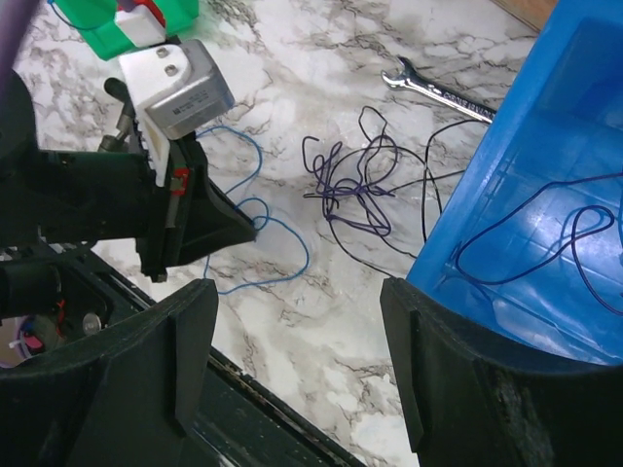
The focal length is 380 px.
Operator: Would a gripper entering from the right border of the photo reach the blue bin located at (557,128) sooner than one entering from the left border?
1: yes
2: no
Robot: 1: yes
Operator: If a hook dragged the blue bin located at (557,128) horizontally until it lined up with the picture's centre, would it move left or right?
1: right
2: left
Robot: 2: left
